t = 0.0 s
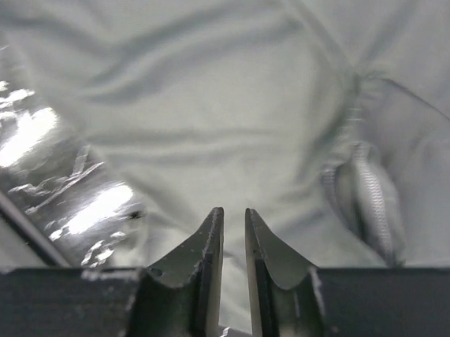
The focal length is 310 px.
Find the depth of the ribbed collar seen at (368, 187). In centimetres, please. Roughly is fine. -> Roughly 23 centimeters from the viewpoint.
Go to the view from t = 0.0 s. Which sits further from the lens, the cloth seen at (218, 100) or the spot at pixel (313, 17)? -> The cloth seen at (218, 100) lies farther out.
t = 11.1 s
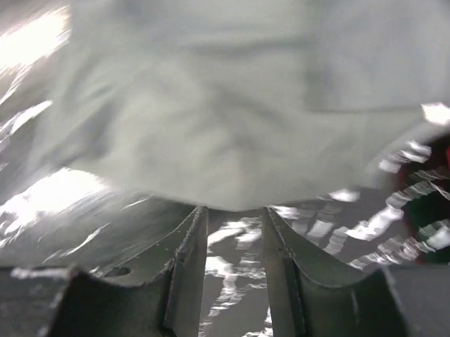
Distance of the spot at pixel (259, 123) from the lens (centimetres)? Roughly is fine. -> That's 26 centimeters.
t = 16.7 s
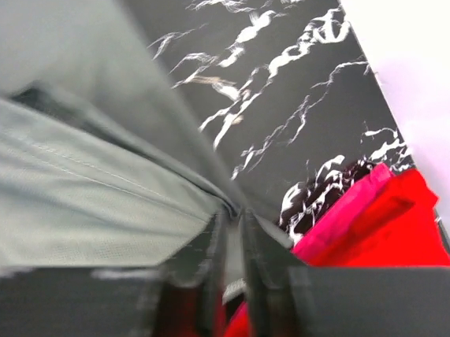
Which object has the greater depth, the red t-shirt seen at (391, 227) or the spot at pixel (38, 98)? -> The red t-shirt seen at (391, 227) is the more distant one.
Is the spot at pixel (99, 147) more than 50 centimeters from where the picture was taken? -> No
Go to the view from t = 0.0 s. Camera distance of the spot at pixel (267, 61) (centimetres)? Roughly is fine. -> Somewhere near 21 centimeters.
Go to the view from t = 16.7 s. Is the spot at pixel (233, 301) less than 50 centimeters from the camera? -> Yes
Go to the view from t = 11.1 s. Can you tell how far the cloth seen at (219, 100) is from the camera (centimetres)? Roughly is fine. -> Roughly 25 centimeters from the viewpoint.
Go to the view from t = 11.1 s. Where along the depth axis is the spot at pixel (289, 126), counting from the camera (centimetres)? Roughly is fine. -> Roughly 26 centimeters.
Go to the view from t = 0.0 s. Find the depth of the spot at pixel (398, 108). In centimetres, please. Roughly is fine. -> Somewhere near 20 centimeters.
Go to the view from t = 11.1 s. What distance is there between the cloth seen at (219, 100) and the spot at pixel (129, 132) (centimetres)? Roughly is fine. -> ~8 centimeters
